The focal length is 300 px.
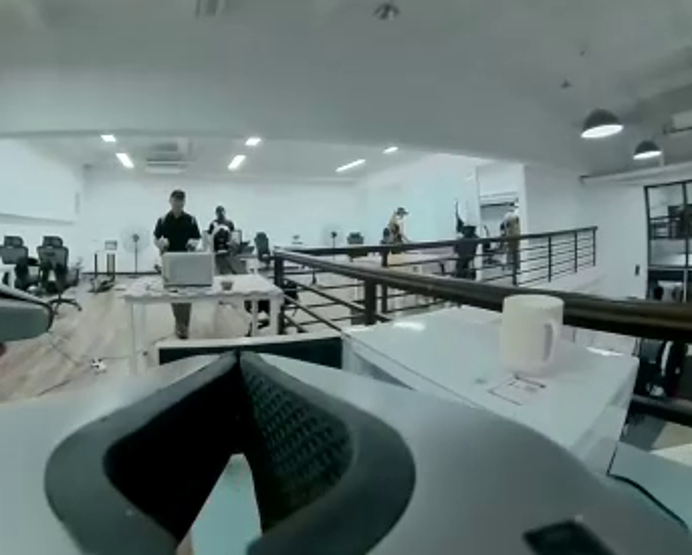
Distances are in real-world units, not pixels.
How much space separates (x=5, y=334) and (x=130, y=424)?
0.21m

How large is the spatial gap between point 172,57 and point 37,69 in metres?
1.43

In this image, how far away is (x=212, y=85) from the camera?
233.8 cm

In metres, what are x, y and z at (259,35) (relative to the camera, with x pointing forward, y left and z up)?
(2.365, 0.724, 2.401)

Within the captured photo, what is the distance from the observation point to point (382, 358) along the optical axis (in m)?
0.54

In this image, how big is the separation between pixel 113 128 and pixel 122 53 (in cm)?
78.1

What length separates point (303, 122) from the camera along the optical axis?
9.336ft

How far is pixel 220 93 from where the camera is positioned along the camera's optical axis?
2398mm

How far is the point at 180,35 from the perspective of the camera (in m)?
2.03

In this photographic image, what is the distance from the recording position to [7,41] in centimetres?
115.7

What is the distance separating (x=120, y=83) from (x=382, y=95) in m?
2.79

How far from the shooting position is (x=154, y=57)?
1992 millimetres

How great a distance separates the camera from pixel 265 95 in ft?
8.51

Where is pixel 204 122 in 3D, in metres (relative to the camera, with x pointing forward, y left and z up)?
(2.412, 1.282, 1.461)

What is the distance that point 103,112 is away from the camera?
6.330 ft

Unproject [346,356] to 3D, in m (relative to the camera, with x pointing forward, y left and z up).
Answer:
(0.628, -0.003, -0.155)
